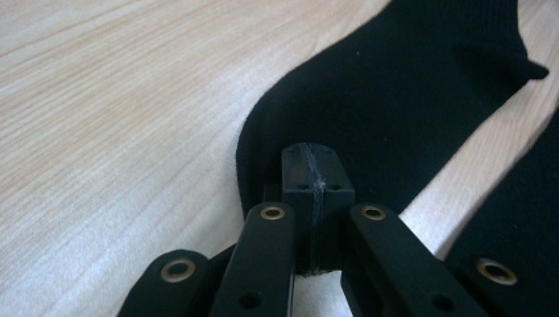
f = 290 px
what is distance of pixel <326, 114> to the camera
The distance from the camera to pixel <326, 114> comes out to 113 millimeters.

For pixel <346, 185> and pixel <5, 198>, whose distance to the camera is larger?
Of the two, pixel <346, 185> and pixel <5, 198>, the farther is pixel <5, 198>.

How far is pixel <509, 292> from me, looking through this camera?
Pixel <509, 292> is at a depth of 52 millimeters.

Does pixel <108, 299> fall at a range of less than 200 millimeters from the camera? Reply YES or NO.
YES

Looking at this photo, what's the depth of pixel <516, 215>?
In camera coordinates, pixel <516, 215> has a depth of 119 millimeters.

Find out if pixel <102, 164> is farther than 200 millimeters from the camera
Reply YES or NO.
NO

